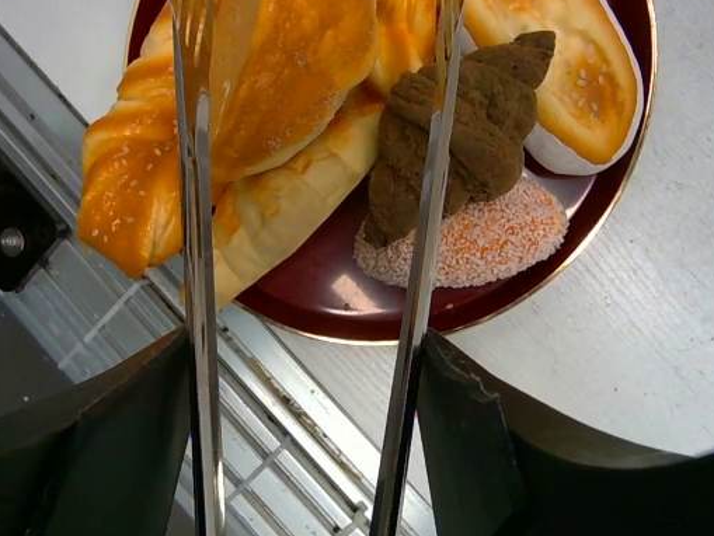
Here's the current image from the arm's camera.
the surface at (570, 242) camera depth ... 305 mm.
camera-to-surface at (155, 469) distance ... 110 mm.
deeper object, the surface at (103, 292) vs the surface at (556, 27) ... The surface at (103, 292).
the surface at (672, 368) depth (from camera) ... 323 mm.
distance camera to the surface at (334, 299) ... 345 mm.
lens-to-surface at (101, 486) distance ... 84 mm.
